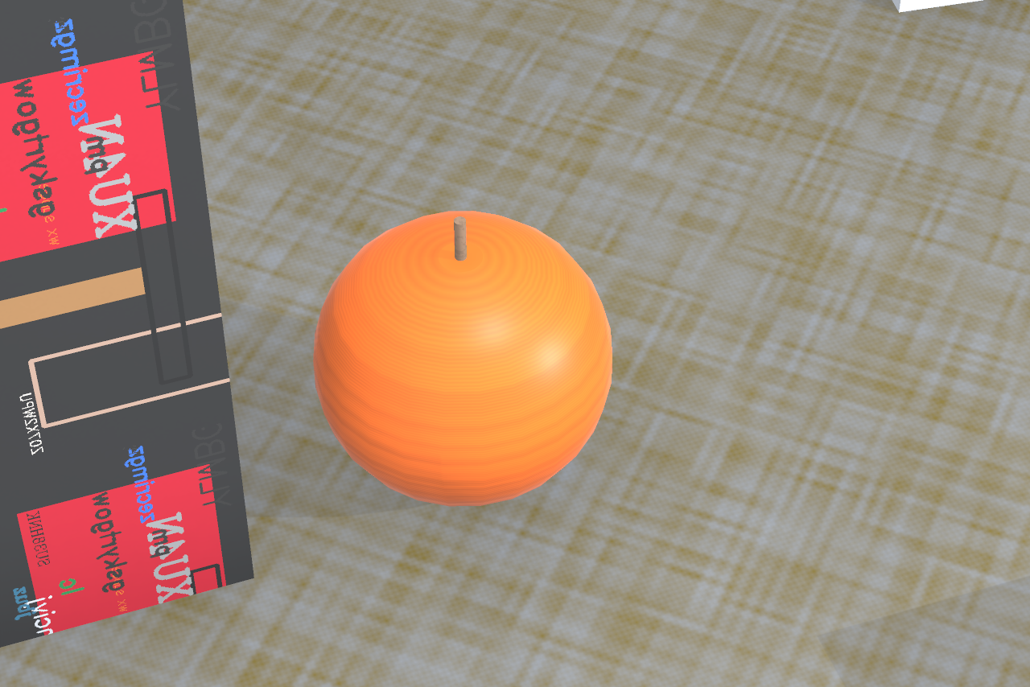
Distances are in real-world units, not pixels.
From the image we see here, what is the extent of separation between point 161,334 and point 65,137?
0.053 meters

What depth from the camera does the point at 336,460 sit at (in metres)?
0.531

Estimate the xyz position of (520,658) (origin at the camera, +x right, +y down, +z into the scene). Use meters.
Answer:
(0.001, 0.066, 0.492)

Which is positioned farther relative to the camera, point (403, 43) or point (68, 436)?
point (403, 43)

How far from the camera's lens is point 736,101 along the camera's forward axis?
62.2 cm

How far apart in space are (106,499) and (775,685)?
5.58 inches

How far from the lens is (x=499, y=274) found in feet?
1.603

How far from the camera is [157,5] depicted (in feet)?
1.303

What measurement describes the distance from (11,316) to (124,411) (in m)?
0.036

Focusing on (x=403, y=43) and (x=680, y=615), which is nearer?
(x=680, y=615)

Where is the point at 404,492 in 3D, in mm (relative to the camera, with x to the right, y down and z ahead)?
(-24, 32, 506)

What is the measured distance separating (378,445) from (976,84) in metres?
0.222

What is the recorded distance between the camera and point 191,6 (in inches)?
25.65

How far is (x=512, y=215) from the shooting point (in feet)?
1.935

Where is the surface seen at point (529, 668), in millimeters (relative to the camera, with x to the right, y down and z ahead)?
(3, 68, 490)

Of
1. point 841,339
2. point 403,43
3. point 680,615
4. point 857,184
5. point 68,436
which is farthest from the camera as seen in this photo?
point 403,43

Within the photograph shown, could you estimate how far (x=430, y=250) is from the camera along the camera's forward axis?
1.618 feet

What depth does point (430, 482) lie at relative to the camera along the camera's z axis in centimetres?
49.4

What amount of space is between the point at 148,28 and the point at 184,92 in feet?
0.052

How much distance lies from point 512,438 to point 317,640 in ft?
0.196

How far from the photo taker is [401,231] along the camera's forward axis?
0.503 meters

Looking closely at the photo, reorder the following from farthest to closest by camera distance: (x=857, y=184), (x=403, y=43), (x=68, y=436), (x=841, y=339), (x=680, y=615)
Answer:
(x=403, y=43) > (x=857, y=184) > (x=841, y=339) > (x=680, y=615) > (x=68, y=436)
